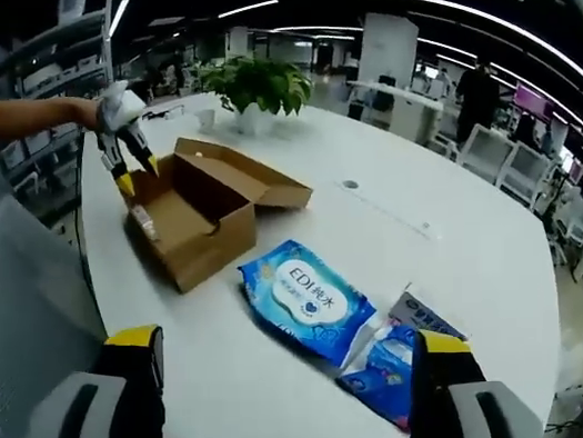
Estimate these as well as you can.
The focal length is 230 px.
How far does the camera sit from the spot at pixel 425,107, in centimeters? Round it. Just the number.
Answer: 246
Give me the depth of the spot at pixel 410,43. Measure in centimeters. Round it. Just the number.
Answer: 374
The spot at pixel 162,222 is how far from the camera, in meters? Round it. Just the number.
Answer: 0.42
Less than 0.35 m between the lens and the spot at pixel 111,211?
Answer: No.
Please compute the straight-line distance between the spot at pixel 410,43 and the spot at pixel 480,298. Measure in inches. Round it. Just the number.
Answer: 231
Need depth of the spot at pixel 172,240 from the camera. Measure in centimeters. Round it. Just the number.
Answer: 39
